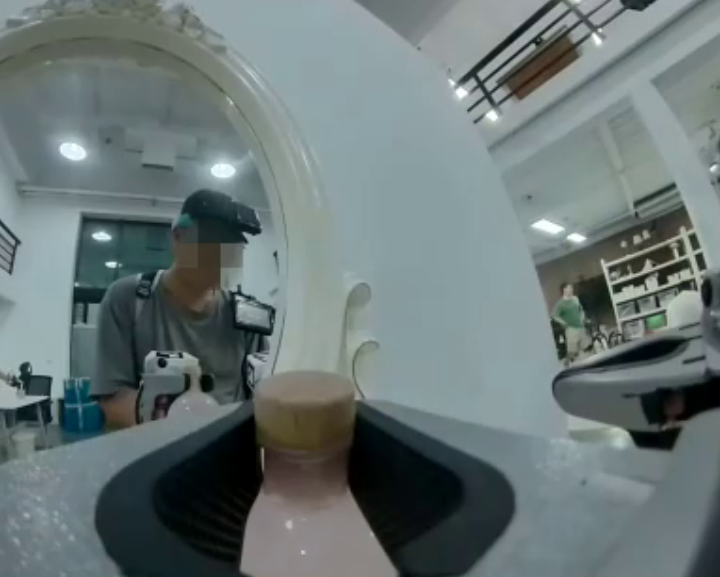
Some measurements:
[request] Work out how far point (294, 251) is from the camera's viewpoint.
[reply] Estimated at 27.8 centimetres.
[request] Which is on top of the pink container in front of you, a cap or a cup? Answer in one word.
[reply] Cap
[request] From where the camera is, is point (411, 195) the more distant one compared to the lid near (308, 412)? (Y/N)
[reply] Y
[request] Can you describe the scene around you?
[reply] I'm in a bright indoor room with pale walls, close to an ornate oval mirror, and there is a pale pink container with a round cap between my jaws. The mirror reflects a person in a cap and T-shirt holding a device. Farther back, there is a shelving unit full of items and another person standing near it.
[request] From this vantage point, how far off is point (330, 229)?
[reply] It's about 30.3 centimetres away.
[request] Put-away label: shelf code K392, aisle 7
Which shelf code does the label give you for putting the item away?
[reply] The shelf code is K392.
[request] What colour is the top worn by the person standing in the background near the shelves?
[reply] The person's top is green.
